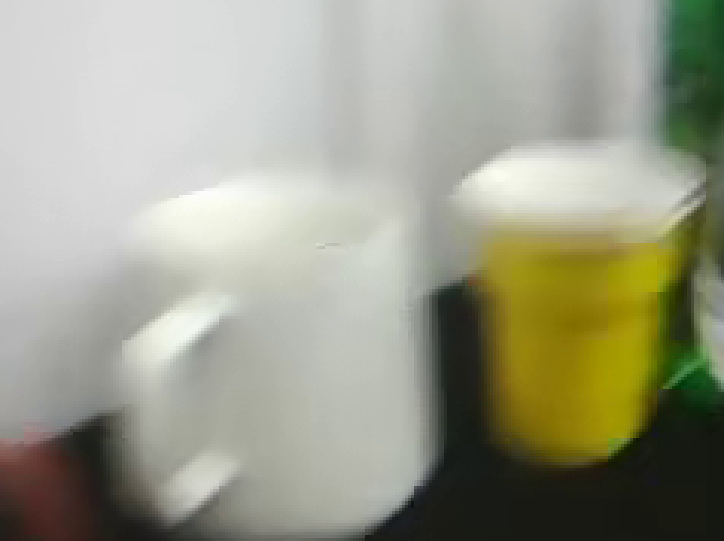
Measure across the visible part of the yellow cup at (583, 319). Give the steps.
True span: about 11.3 cm
Edge pixels: (576, 145), (590, 464)
Span in the image = sqrt((590 - 576)^2 + (464 - 145)^2) = 319 px
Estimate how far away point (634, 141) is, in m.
0.734
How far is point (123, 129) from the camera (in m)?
0.508
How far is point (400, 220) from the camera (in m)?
0.453
